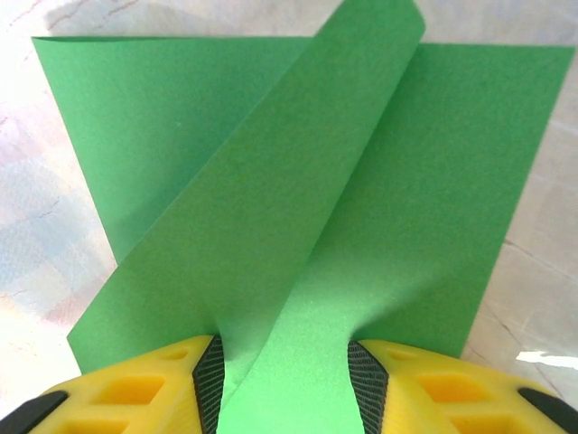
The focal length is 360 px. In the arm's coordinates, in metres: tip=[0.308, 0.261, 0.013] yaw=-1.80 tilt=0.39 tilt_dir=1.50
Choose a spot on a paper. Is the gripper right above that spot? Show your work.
Paper: at (298, 217)
Where the gripper would land: (294, 343)
Error right in the image: about 0.002 m
Error up in the image: about 0.040 m
Image right, in the arm's axes = (cos(yaw), sin(yaw)) = (cos(-1.80), sin(-1.80)) = (-0.227, -0.974)
Image up, in the arm's axes = (-sin(yaw), cos(yaw)) = (0.974, -0.227)
Move = error right * image right + error up * image up = 0.002 * (-0.227, -0.974) + 0.040 * (0.974, -0.227) = (0.039, -0.011) m
Goal = tip + move = (0.308, 0.261) + (0.039, -0.011) = (0.347, 0.250) m
Distance to move = sqrt(0.039^2 + (-0.011)^2) = 0.041 m
Lined up (within 0.02 m)? 0.041 >= 0.02, so no
